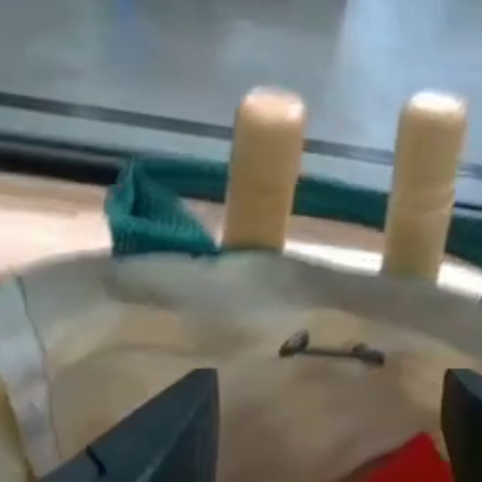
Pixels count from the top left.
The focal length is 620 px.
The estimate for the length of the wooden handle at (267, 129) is 0.039 meters.
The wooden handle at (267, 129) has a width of 0.016 meters.
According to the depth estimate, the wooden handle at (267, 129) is 0.142 meters from the camera.
